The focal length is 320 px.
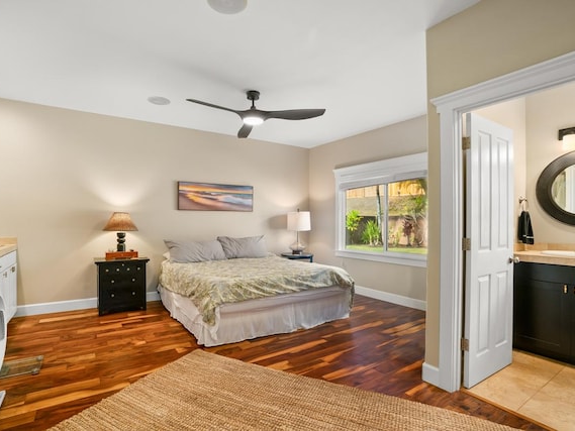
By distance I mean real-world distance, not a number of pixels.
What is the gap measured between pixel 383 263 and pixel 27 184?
5.05 meters

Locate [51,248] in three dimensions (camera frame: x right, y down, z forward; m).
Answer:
(-3.10, 0.44, 4.04)

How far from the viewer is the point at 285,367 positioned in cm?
268

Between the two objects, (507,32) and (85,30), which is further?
(85,30)

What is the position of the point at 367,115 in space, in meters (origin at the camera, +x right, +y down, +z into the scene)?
(1.11, -1.40, 4.49)

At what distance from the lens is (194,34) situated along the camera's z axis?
251 centimetres

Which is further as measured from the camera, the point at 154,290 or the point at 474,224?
the point at 154,290

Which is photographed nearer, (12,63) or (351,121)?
(12,63)

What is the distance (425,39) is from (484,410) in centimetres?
272

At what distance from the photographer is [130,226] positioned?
4197 mm

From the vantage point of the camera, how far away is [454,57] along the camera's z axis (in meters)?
2.35

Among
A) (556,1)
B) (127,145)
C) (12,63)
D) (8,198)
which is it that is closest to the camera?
(556,1)

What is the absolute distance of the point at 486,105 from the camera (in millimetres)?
2199

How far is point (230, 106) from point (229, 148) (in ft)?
4.70

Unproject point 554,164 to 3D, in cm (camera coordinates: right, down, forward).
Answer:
(269, -52, 332)

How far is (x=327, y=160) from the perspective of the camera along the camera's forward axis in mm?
6045

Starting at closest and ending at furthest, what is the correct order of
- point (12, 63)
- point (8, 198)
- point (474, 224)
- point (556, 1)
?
point (556, 1) < point (474, 224) < point (12, 63) < point (8, 198)

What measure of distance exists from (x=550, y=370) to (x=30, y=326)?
16.9ft

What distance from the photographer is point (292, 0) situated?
2161 millimetres

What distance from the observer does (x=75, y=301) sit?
4.17 meters

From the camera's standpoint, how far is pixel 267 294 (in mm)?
3344

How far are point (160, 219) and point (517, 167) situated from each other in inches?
182

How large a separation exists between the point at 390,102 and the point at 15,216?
4.89 metres
